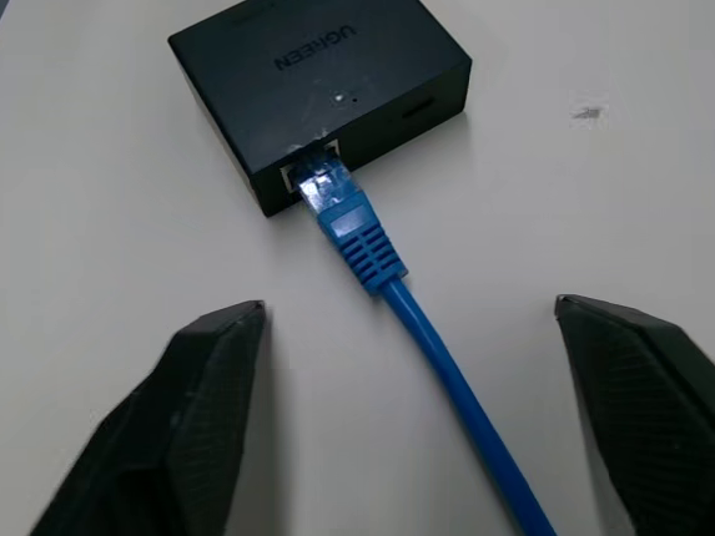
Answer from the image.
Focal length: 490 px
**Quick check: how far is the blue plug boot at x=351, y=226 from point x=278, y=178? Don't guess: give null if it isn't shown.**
0.8 inches

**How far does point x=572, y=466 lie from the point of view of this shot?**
3.6 inches

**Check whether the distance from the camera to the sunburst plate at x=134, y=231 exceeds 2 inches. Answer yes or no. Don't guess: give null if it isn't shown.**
null

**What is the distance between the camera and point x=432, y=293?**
4.2 inches

